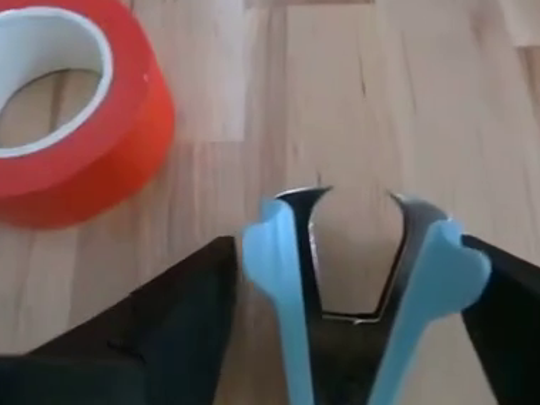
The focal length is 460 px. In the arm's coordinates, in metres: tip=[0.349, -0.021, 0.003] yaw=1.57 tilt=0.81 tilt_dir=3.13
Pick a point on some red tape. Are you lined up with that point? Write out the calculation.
Red tape: at (30, 94)
Where the gripper would land, going straight down: (344, 272)
Gap right in the picture ~ -0.095 m
Gap up in the picture ~ 0.052 m
Picture right, in the arm's axes = (cos(yaw), sin(yaw)) = (cos(1.57), sin(1.57)) = (0.001, 1.000)
Picture up, in the arm's axes = (-sin(yaw), cos(yaw)) = (-1.000, 0.001)
Move = gap right * picture right + gap up * picture up = -0.095 * (0.001, 1.000) + 0.052 * (-1.000, 0.001) = (-0.052, -0.095) m
Goal = tip + move = (0.349, -0.021) + (-0.052, -0.095) = (0.297, -0.116) m
Length of the move = sqrt((-0.052)**2 + (-0.095)**2) = 0.108 m
Lined up (within 0.02 m)? 0.108 >= 0.02, so no
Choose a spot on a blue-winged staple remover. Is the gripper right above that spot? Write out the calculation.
Blue-winged staple remover: at (336, 357)
Where the gripper would land, going straight down: (344, 272)
Gap right in the picture ~ -0.004 m
Gap up in the picture ~ -0.023 m
Picture right, in the arm's axes = (cos(yaw), sin(yaw)) = (cos(1.57), sin(1.57)) = (0.001, 1.000)
Picture up, in the arm's axes = (-sin(yaw), cos(yaw)) = (-1.000, 0.001)
Move = gap right * picture right + gap up * picture up = -0.004 * (0.001, 1.000) + (-0.023) * (-1.000, 0.001) = (0.023, -0.004) m
Goal = tip + move = (0.349, -0.021) + (0.023, -0.004) = (0.372, -0.025) m
Length of the move = sqrt(0.023**2 + (-0.004)**2) = 0.023 m
Lined up (within 0.02 m)? 0.023 >= 0.02, so no
